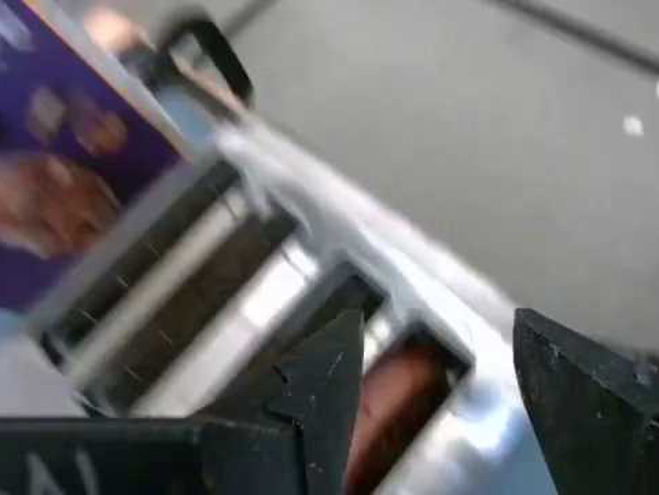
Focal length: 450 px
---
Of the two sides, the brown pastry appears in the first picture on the left.
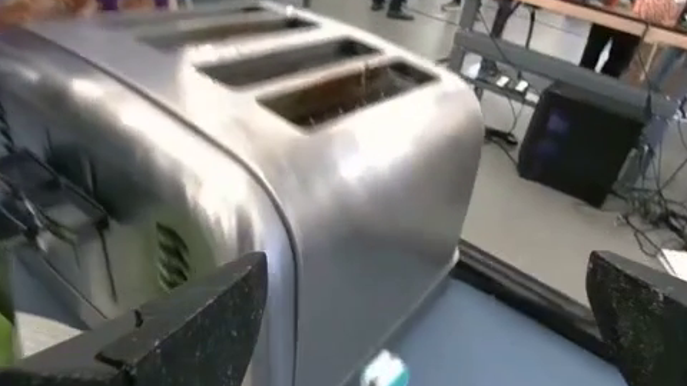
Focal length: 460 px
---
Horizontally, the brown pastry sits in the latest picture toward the left.
